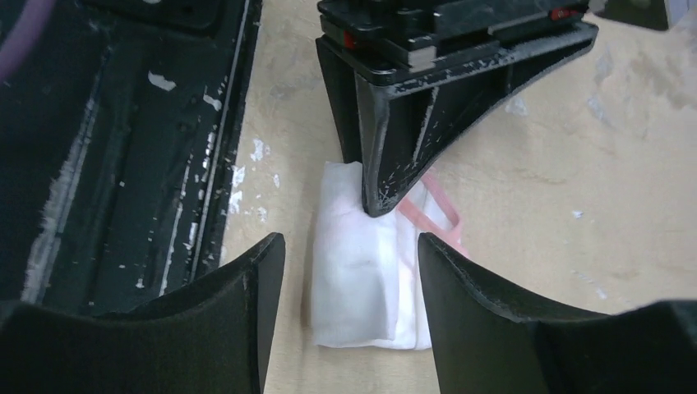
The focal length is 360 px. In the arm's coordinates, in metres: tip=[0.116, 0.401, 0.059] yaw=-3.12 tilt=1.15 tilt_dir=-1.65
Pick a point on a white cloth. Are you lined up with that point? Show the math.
White cloth: pixel (366, 299)
Spot straight below the gripper: (334, 249)
Gap right in the image ≈ 0.017 m
Gap up in the image ≈ -0.025 m
Image right, in the arm's axes = (cos(yaw), sin(yaw)) = (cos(-3.12), sin(-3.12)) = (-1.000, -0.022)
Image up, in the arm's axes = (-sin(yaw), cos(yaw)) = (0.022, -1.000)
Move = gap right * image right + gap up * image up = 0.017 * (-1.000, -0.022) + (-0.025) * (0.022, -1.000) = (-0.018, 0.025) m
Goal = tip + move = (0.116, 0.401) + (-0.018, 0.025) = (0.098, 0.426) m
Length of the move = sqrt((-0.018)^2 + 0.025^2) = 0.031 m
Lined up (within 0.02 m)? 0.031 >= 0.02, so no
